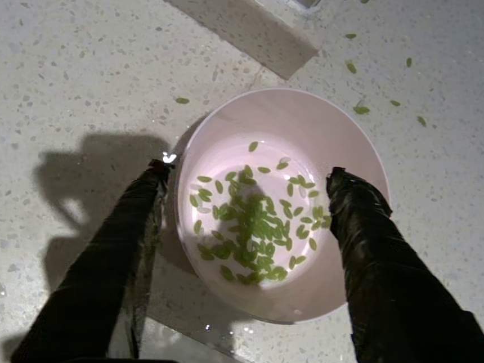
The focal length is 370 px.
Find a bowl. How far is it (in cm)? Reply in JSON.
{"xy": [279, 131], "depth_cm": 23.2}
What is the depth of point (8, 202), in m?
0.20
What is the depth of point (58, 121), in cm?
21.0
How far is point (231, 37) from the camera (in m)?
0.24
